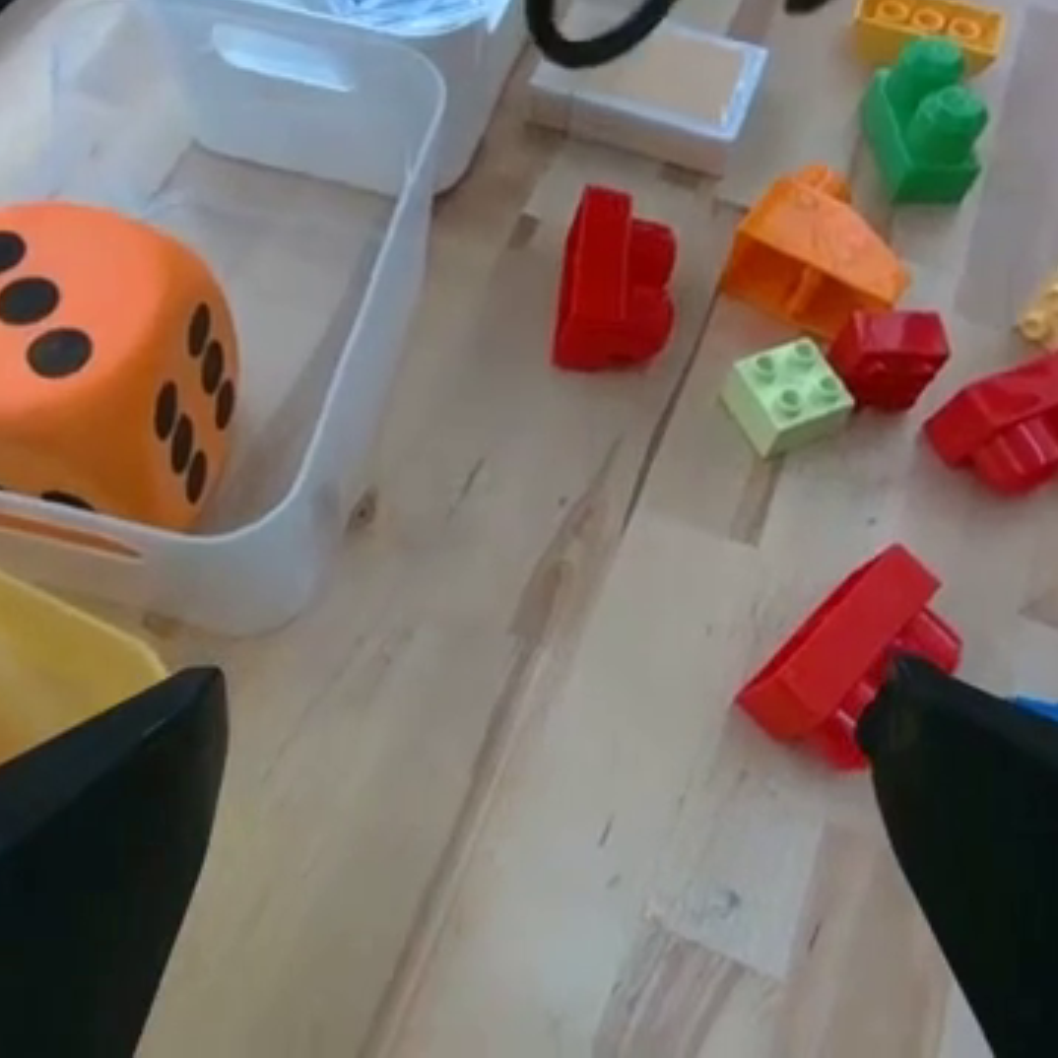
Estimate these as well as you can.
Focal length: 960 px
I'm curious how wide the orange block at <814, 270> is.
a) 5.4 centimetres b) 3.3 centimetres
a)
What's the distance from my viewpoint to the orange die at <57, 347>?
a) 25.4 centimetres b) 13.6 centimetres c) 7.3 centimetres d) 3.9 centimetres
a)
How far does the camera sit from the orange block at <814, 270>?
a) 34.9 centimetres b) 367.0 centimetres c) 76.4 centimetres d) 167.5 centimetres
a)
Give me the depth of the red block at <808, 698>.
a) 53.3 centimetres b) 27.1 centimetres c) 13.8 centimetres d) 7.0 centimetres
b)
